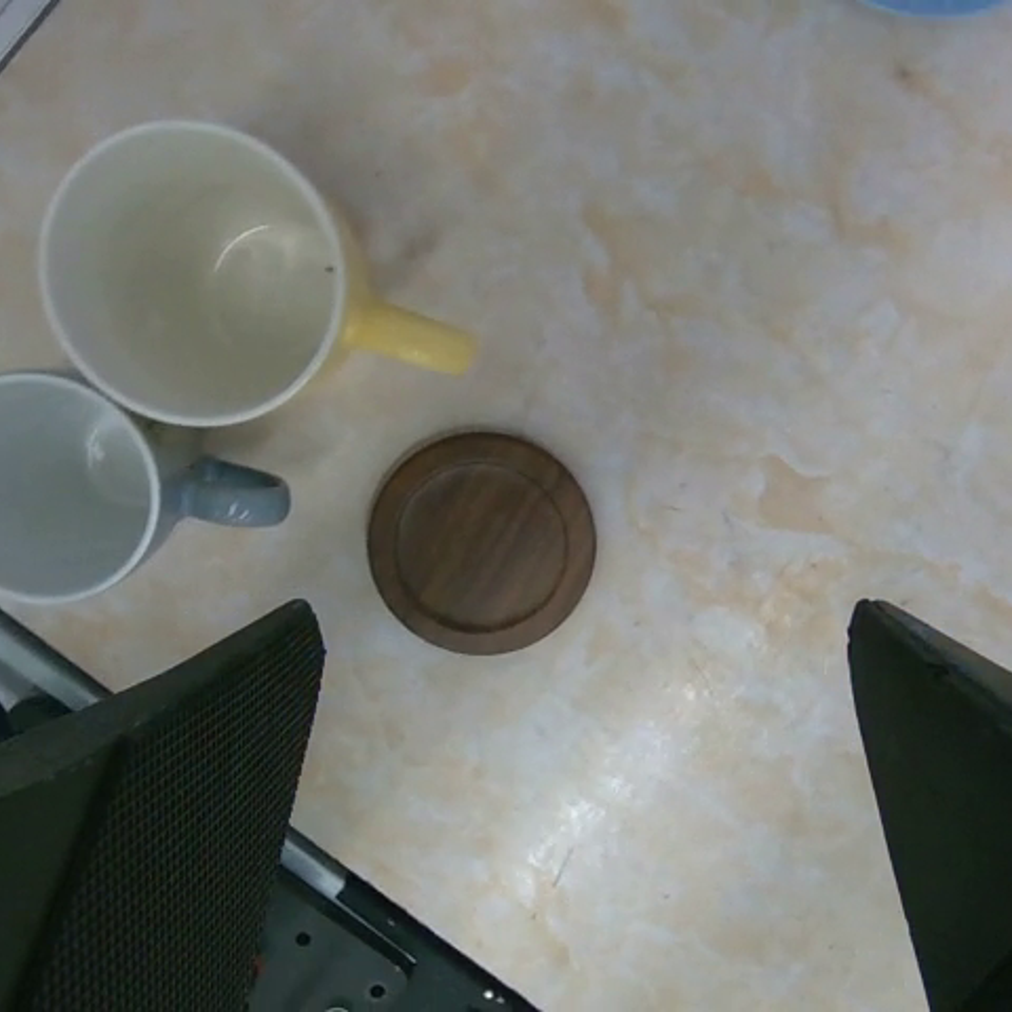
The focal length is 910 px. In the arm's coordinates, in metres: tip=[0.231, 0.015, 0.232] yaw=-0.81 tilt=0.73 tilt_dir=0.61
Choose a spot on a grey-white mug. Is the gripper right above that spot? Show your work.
Grey-white mug: pixel (57, 483)
Going straight down, the gripper lands at: (513, 475)
Gap right in the image: about -0.158 m
Gap up in the image: about 0.002 m
Image right, in the arm's axes = (cos(yaw), sin(yaw)) = (cos(-0.81), sin(-0.81)) = (0.689, -0.724)
Image up, in the arm's axes = (-sin(yaw), cos(yaw)) = (0.724, 0.689)
Move = gap right * image right + gap up * image up = -0.158 * (0.689, -0.724) + 0.002 * (0.724, 0.689) = (-0.107, 0.116) m
Goal = tip + move = (0.231, 0.015) + (-0.107, 0.116) = (0.124, 0.131) m
Length of the move = sqrt((-0.107)^2 + 0.116^2) = 0.158 m
Lined up (within 0.02 m)? 0.158 >= 0.02, so no
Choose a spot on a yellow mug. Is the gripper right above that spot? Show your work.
Yellow mug: pixel (199, 262)
Going straight down, the gripper lands at: (513, 475)
Gap right in the image: about -0.115 m
Gap up in the image: about 0.081 m
Image right, in the arm's axes = (cos(yaw), sin(yaw)) = (cos(-0.81), sin(-0.81)) = (0.689, -0.724)
Image up, in the arm's axes = (-sin(yaw), cos(yaw)) = (0.724, 0.689)
Move = gap right * image right + gap up * image up = -0.115 * (0.689, -0.724) + 0.081 * (0.724, 0.689) = (-0.021, 0.139) m
Goal = tip + move = (0.231, 0.015) + (-0.021, 0.139) = (0.210, 0.154) m
Length of the move = sqrt((-0.021)^2 + 0.139^2) = 0.141 m
Lined up (within 0.02 m)? 0.141 >= 0.02, so no
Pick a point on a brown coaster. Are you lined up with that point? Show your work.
Brown coaster: pixel (479, 515)
Going straight down, the gripper lands at: (513, 475)
Gap right in the image: about -0.013 m
Gap up in the image: about -0.017 m
Image right, in the arm's axes = (cos(yaw), sin(yaw)) = (cos(-0.81), sin(-0.81)) = (0.689, -0.724)
Image up, in the arm's axes = (-sin(yaw), cos(yaw)) = (0.724, 0.689)
Move = gap right * image right + gap up * image up = -0.013 * (0.689, -0.724) + (-0.017) * (0.724, 0.689) = (-0.021, -0.002) m
Goal = tip + move = (0.231, 0.015) + (-0.021, -0.002) = (0.210, 0.013) m
Length of the move = sqrt((-0.021)^2 + (-0.002)^2) = 0.021 m
Lined up (within 0.02 m)? 0.021 >= 0.02, so no
